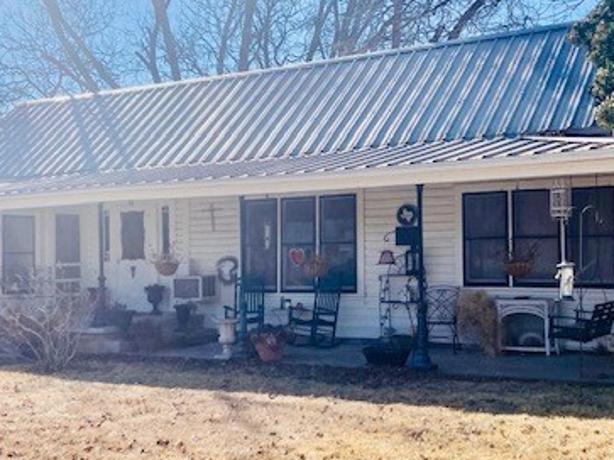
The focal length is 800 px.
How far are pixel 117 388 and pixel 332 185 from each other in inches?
137

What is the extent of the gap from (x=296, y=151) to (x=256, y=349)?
3.48m

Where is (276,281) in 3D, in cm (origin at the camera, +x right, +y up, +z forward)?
(-47, -80, 1231)

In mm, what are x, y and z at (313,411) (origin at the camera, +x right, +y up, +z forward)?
(61, -1641, 7098)

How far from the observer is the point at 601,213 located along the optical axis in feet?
33.1

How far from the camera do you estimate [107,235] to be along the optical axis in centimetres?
1428

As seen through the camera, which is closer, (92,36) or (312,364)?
(312,364)

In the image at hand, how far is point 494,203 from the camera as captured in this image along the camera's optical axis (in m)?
10.8

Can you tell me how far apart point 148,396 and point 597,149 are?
5.25 metres

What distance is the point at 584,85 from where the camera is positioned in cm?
1102

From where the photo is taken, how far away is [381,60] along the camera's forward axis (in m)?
14.2

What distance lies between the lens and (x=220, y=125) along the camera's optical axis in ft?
47.0

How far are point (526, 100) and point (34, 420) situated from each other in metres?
7.71

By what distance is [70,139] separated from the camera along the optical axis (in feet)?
53.0

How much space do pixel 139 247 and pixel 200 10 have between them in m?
15.1

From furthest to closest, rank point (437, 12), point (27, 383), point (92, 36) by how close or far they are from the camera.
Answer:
point (92, 36), point (437, 12), point (27, 383)

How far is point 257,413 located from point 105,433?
4.47ft

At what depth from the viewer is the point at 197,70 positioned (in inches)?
1070

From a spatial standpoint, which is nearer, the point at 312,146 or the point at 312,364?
the point at 312,364

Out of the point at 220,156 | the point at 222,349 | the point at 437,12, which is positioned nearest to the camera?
the point at 222,349

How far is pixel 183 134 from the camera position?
14541mm

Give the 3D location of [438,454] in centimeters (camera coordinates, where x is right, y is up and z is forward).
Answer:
(94, -159, 557)

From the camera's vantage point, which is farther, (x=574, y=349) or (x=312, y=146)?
(x=312, y=146)
